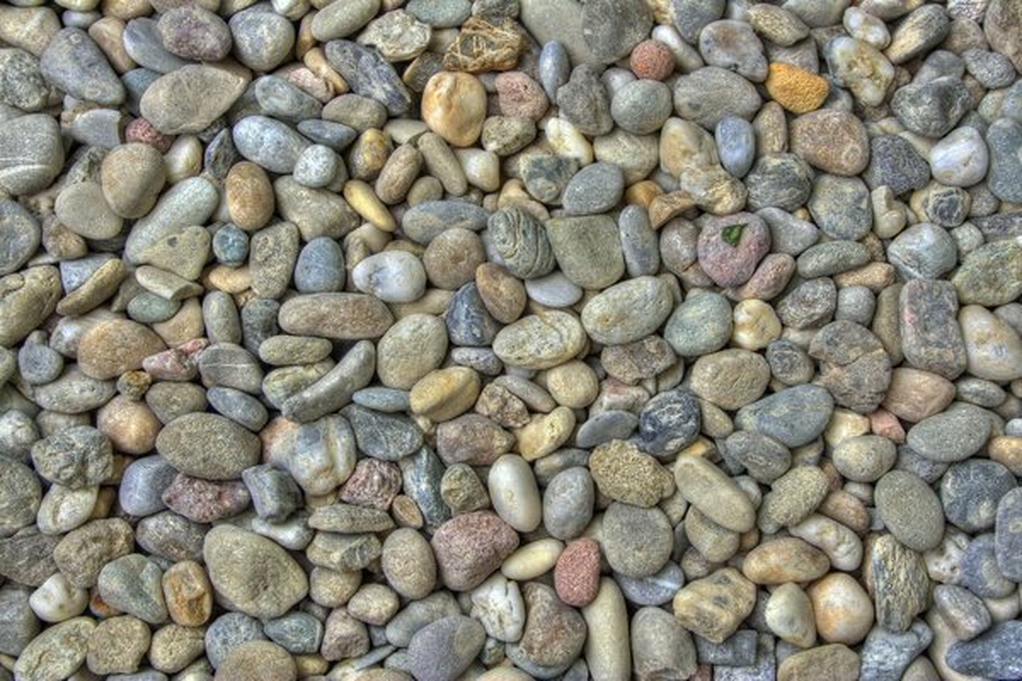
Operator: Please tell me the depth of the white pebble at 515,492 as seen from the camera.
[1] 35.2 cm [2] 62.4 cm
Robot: 2
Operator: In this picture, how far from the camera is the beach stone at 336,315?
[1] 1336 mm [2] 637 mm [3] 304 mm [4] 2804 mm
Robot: 2
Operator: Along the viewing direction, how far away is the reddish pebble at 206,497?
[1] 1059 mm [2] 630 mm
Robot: 2
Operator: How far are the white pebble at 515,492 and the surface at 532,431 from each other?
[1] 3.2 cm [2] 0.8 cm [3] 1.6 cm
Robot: 1
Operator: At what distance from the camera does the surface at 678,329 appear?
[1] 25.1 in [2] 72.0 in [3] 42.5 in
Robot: 1
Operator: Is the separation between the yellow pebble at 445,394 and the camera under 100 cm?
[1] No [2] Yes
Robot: 2
